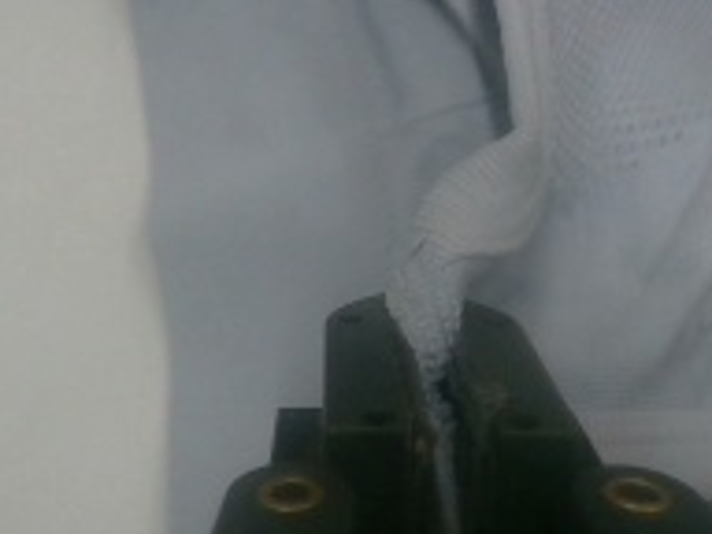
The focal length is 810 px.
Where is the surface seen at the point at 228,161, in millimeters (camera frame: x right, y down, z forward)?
(-32, -26, 202)

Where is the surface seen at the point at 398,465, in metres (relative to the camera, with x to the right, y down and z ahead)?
(0.004, 0.020, 0.079)

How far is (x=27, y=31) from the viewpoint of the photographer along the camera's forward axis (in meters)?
0.219

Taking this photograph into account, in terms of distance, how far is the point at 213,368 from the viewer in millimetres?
177

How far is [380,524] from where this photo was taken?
78mm

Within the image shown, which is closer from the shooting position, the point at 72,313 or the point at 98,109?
the point at 72,313

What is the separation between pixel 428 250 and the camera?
5.25 inches

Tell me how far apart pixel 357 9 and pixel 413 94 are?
0.032 metres

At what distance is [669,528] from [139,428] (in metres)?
0.127

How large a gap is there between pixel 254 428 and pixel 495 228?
0.219 ft

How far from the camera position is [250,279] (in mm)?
187

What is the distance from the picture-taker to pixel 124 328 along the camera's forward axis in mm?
180

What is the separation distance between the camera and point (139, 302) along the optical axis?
18.5cm

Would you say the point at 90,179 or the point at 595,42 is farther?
the point at 90,179

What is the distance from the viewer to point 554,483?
77mm

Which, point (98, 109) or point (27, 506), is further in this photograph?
point (98, 109)

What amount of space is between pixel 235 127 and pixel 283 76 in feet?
0.063
